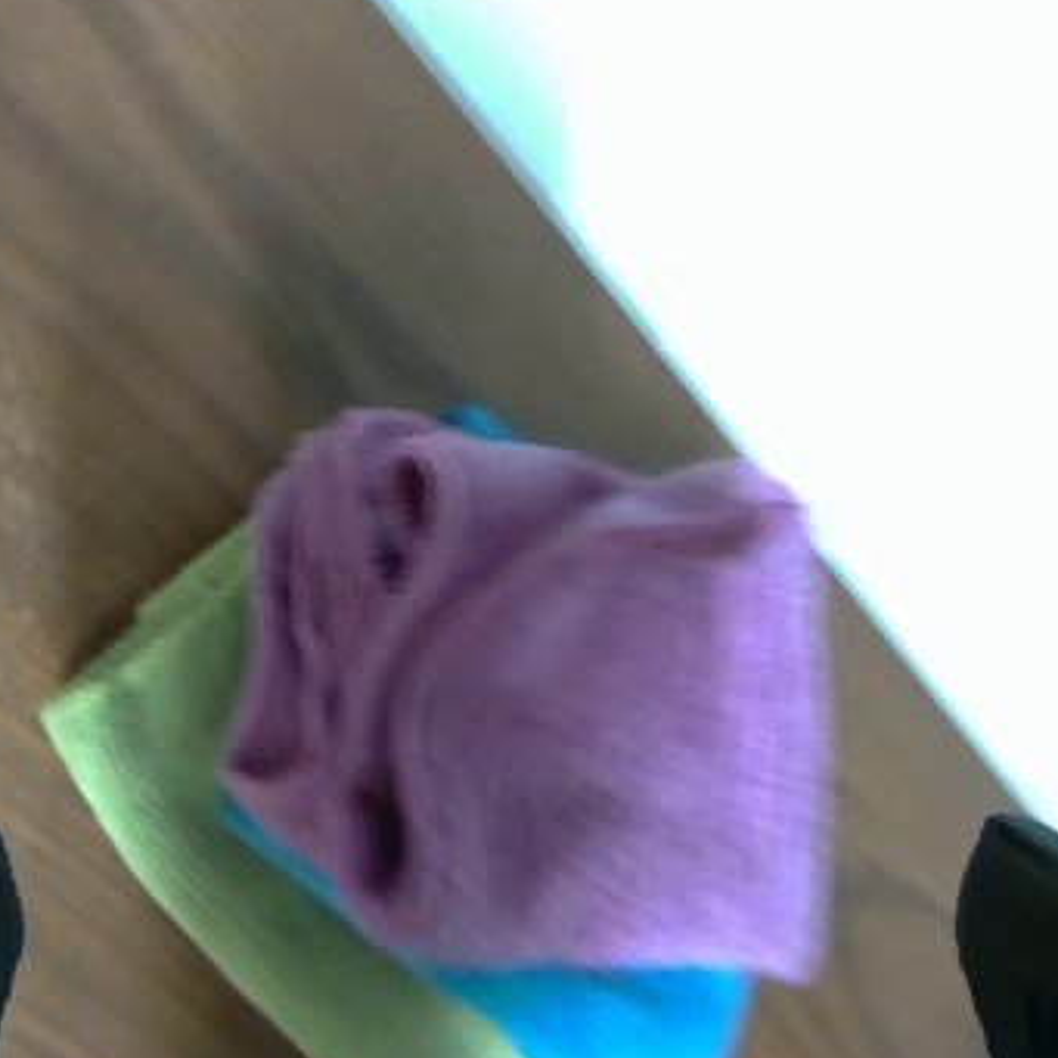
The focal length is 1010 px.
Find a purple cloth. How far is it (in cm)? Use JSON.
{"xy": [529, 733], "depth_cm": 18.1}
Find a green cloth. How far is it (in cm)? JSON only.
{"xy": [134, 718], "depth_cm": 21.8}
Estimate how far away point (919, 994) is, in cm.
39.3
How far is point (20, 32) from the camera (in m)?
0.257
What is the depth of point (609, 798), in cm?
18.5
